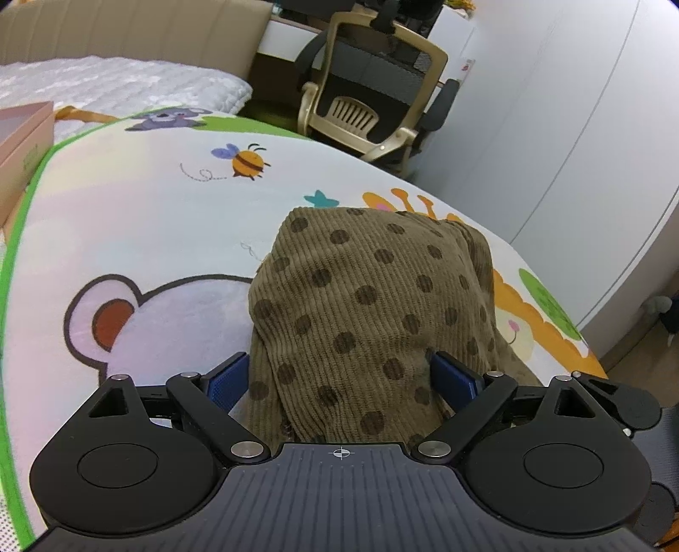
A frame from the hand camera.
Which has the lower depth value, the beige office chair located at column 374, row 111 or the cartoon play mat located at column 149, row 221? The cartoon play mat.
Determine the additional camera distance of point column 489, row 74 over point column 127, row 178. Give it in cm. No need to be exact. 85 cm.
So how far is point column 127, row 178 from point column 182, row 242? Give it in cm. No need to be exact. 11 cm.
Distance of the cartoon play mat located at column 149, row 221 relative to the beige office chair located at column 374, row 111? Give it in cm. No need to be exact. 106 cm.
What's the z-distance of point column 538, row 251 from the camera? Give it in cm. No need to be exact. 87 cm.
